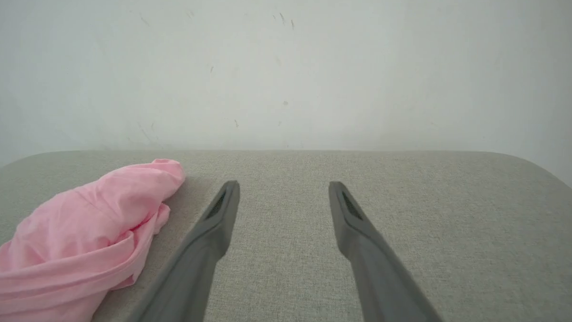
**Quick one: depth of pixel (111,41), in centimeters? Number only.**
51.2

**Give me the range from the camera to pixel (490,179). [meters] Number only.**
0.309

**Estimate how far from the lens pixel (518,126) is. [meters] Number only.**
0.466

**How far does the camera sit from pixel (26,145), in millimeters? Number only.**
737

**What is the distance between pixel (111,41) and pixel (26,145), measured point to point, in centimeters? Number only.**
57.2

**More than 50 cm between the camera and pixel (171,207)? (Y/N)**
N

